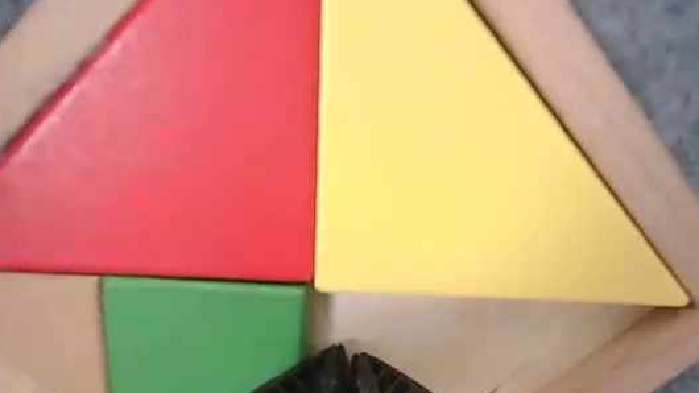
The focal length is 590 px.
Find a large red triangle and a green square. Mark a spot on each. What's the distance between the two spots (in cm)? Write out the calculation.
Large red triangle: at (187, 139), depth ~ 9.8 cm
Green square: at (198, 358), depth ~ 11.1 cm
Gap in the image plane ~ 3.8 cm
Depth gap = 11.1 - 9.8 = 1.3 cm
Straight-line distance = sqrt(gap in the image plane**2 + depth gap**2) = sqrt(3.8**2 + 1.3**2) = 4.0 cm
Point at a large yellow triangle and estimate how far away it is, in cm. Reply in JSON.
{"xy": [450, 153], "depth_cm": 10.0}
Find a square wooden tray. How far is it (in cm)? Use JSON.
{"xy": [621, 153], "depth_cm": 10.1}
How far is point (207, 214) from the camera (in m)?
0.102
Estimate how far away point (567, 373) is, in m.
0.123
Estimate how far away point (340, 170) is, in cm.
10.0
